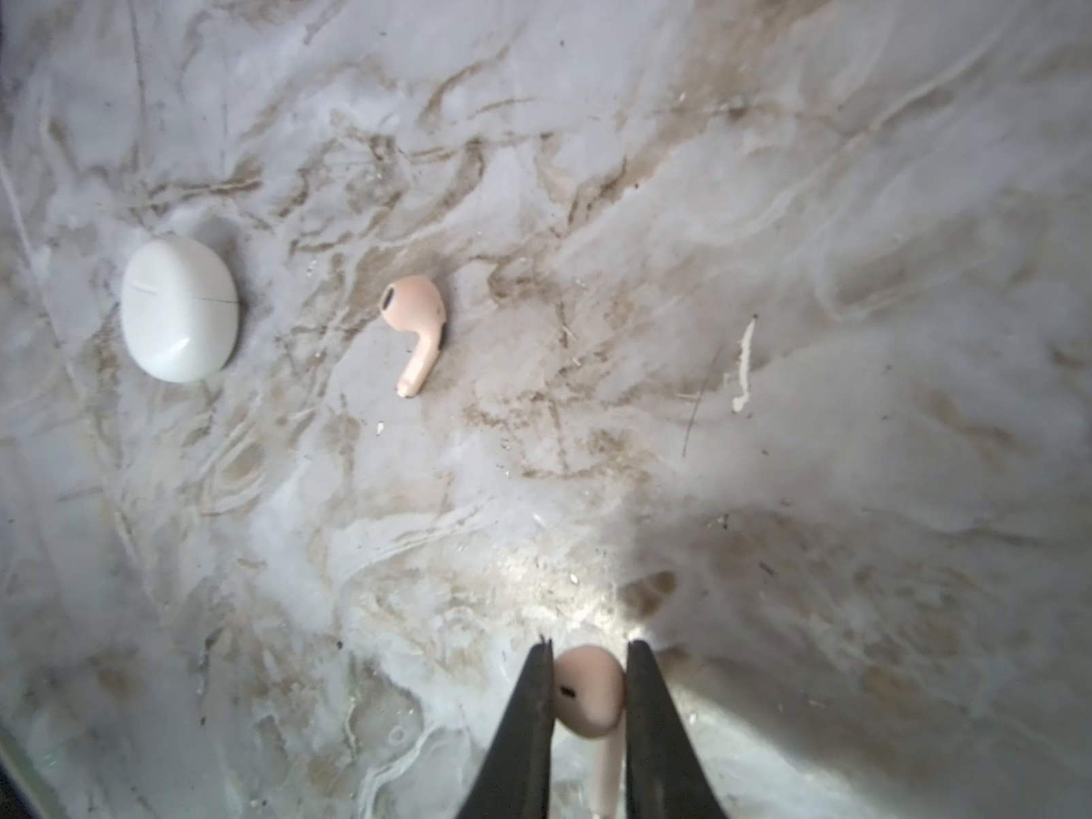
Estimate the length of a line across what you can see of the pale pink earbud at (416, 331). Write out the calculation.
True span: about 2.7 cm
Edge pixels: (406, 277), (426, 377)
Span in pixels = sqrt((426 - 406)^2 + (377 - 277)^2) = 102 px
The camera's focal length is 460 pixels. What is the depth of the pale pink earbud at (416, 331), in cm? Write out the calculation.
Distance from the camera = focal length * true span / span in pixels = 460 * 2.7 / 102 = 12.2 cm
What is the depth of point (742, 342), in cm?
10.0
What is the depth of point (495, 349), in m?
0.126
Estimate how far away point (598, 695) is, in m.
0.085
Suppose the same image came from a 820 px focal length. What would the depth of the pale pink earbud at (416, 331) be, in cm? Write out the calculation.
Distance from the camera = focal length * true span / span in pixels = 820 * 2.7 / 102 = 21.7 cm
